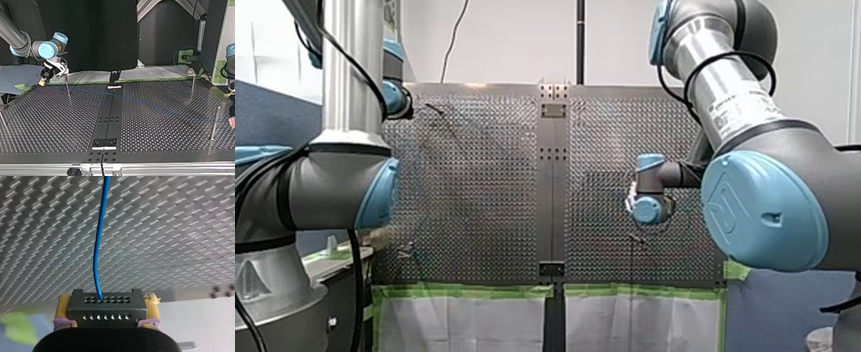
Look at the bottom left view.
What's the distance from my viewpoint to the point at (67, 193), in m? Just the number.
0.22
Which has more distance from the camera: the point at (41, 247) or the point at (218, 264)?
point at (218, 264)
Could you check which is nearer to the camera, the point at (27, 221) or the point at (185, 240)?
point at (27, 221)
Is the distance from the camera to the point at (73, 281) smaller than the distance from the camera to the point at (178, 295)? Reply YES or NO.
YES.
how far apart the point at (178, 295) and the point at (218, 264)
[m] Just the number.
0.12
